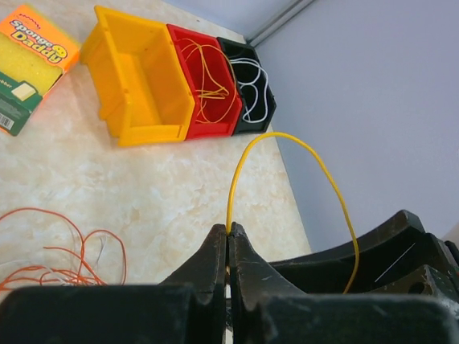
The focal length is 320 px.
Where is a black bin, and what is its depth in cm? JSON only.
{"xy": [234, 50], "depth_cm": 64.0}
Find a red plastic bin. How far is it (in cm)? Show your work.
Location: (182, 36)
Edge pixels: (199, 33), (216, 136)
Size in the image = √((216 - 199)² + (136 - 33)²) = 104 px
True size ≈ 18.1 cm
Depth = focal length × true size / size in the image = 320 × 18.1 / 104 = 55.7 cm
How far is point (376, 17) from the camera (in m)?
0.668
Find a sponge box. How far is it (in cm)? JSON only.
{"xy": [14, 66], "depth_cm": 32.4}
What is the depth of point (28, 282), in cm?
33.0
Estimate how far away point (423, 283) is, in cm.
13.4
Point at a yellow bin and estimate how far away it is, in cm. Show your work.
Location: (129, 54)
Edge pixels: (96, 88), (177, 60)
Size in the image = √((177 - 96)² + (88 - 60)²) = 86 px
True size ≈ 13.0 cm
Depth = focal length × true size / size in the image = 320 × 13.0 / 86 = 48.4 cm
